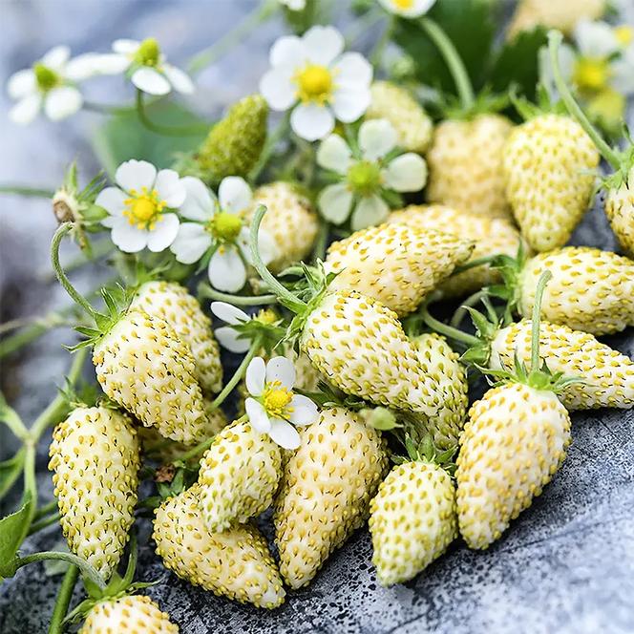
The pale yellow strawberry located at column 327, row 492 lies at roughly 16.3 cm from the camera.
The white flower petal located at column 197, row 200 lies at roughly 18.4 cm from the camera.
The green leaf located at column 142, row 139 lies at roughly 22.3 cm from the camera.
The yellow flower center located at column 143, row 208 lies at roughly 18.2 cm from the camera.
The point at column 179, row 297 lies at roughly 17.7 cm from the camera.
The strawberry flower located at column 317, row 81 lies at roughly 19.4 cm from the camera.
